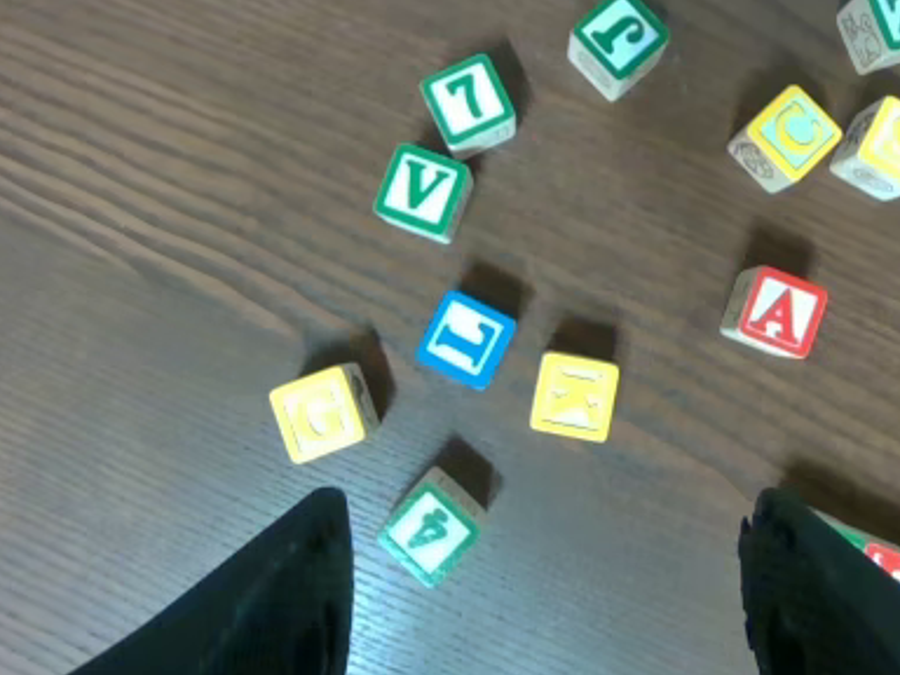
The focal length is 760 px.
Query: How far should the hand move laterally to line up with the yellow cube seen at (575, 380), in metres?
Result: Right: 0.013 metres.
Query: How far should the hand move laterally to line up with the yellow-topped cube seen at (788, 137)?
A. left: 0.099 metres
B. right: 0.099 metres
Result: B
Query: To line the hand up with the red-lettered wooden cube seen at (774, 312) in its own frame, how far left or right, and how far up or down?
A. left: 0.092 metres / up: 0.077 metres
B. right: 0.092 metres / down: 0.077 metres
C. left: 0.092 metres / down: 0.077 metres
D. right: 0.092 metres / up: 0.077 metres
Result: B
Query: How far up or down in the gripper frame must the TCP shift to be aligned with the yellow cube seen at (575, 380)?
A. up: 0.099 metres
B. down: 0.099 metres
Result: B
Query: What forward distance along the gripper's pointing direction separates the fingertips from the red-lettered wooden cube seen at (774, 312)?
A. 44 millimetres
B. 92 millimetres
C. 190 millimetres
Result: C
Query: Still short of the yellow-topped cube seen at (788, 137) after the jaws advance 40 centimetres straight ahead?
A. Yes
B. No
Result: B
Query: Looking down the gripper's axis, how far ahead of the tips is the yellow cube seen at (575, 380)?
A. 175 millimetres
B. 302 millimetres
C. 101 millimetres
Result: A
